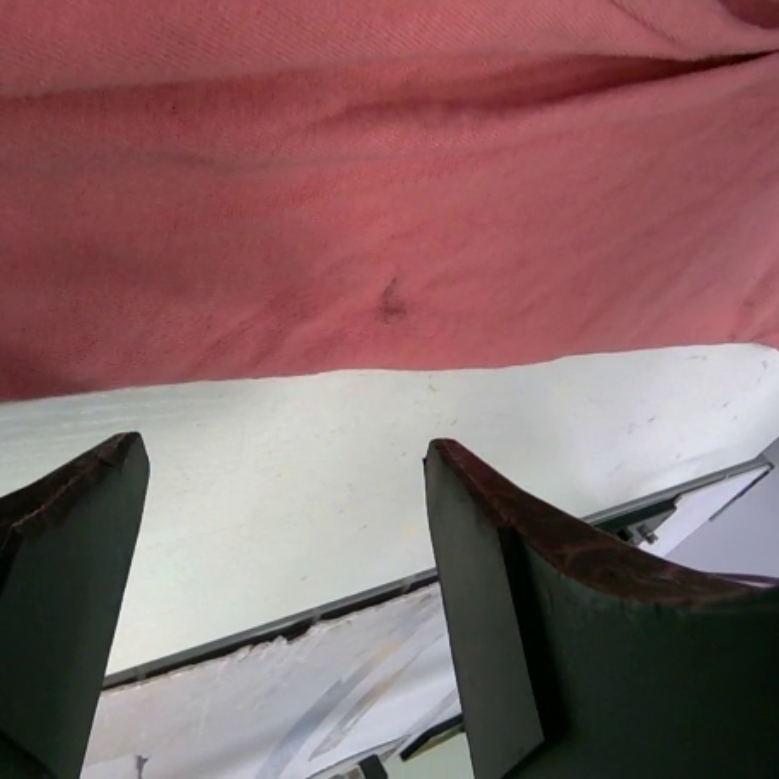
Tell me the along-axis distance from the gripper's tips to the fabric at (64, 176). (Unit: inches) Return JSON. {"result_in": 0.5}
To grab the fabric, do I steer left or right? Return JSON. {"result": "left"}
